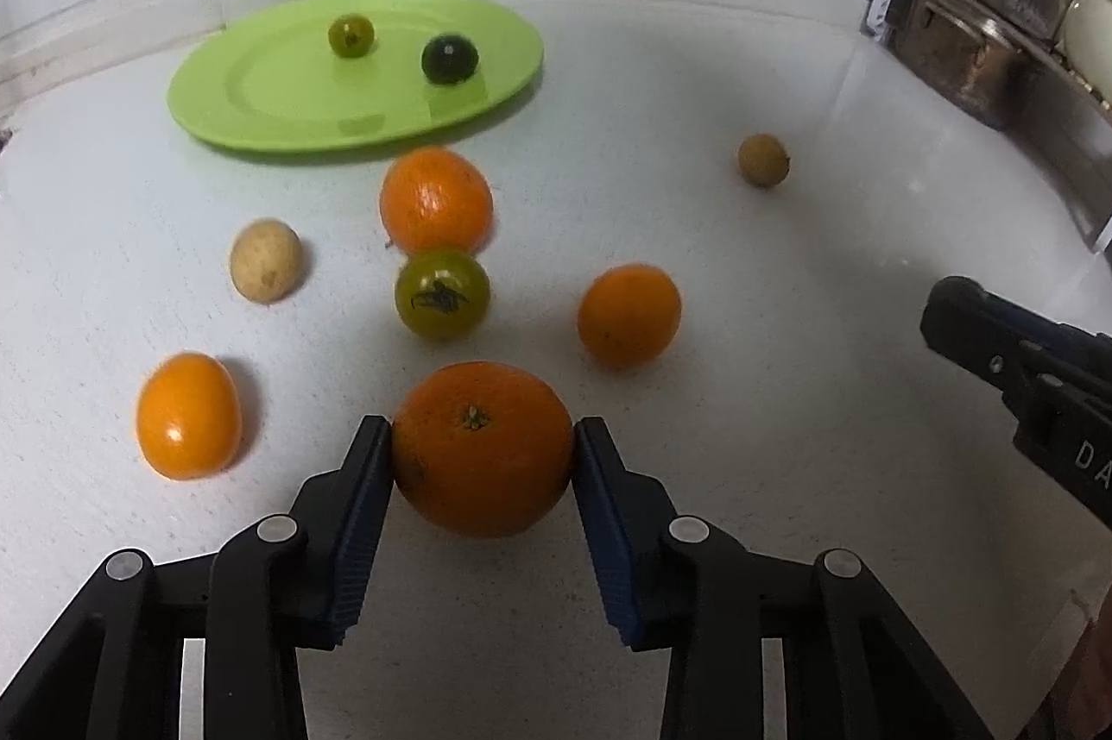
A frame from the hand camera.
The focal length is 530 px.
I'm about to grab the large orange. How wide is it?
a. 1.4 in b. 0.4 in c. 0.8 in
a. 1.4 in
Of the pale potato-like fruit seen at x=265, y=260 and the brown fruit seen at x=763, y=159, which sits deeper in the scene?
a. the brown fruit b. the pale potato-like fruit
a. the brown fruit
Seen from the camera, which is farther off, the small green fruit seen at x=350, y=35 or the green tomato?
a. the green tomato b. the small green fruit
b. the small green fruit
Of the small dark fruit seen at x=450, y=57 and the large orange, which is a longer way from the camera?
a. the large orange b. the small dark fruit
b. the small dark fruit
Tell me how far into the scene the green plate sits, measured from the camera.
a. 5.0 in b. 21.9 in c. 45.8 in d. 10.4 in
d. 10.4 in
